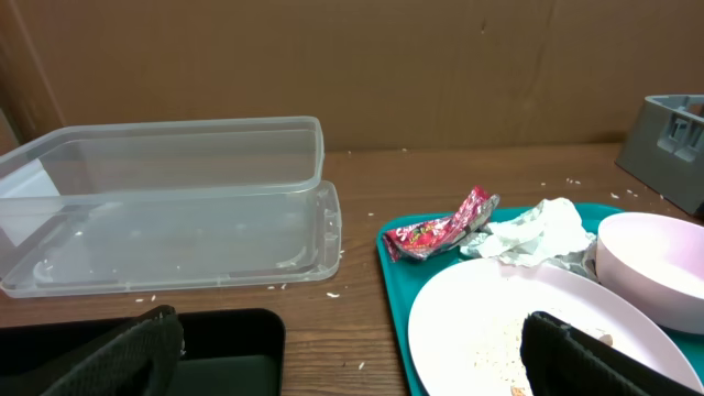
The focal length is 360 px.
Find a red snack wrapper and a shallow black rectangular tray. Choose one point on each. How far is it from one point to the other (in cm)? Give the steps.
Red snack wrapper: pixel (416, 241), depth ≈ 36.5 cm
Shallow black rectangular tray: pixel (231, 364), depth ≈ 26.6 cm
Difference in the image plane ≈ 17.6 cm
Depth difference = 36.5 − 26.6 = 9.9 cm
Distance = √(difference in the image plane² + depth difference²) = √(17.6² + 9.9²) = 20.2 cm
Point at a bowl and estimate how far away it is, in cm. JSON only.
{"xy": [651, 243], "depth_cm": 34.5}
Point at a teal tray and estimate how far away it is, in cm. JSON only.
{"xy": [407, 274], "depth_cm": 34.7}
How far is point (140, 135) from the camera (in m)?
0.427
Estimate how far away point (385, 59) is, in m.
0.545
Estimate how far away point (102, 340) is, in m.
0.071
